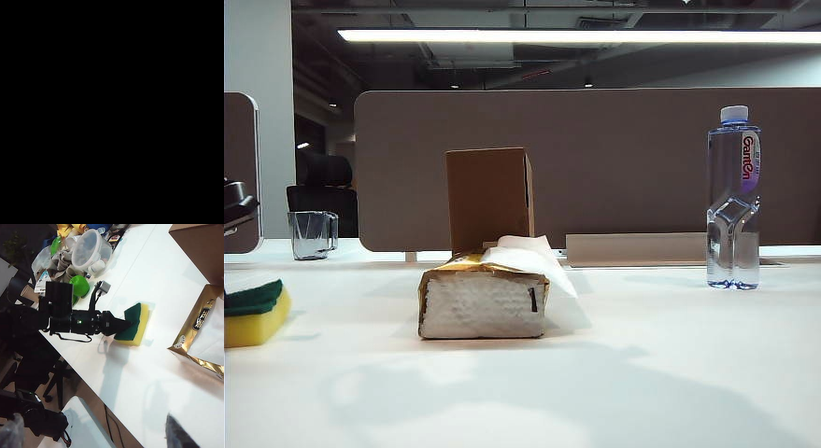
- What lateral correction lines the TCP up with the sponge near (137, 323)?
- Right: 5.3 cm.
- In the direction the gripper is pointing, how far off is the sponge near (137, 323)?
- About 38.7 cm.
